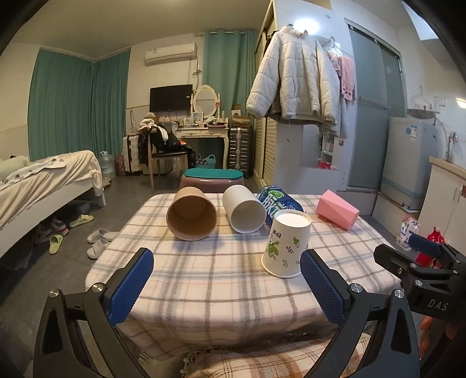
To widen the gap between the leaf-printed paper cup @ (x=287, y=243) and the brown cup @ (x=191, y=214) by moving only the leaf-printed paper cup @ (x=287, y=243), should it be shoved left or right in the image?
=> right
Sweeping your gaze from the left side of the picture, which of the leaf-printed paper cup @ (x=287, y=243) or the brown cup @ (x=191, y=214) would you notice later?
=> the leaf-printed paper cup
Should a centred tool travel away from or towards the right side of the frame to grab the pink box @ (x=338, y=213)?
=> towards
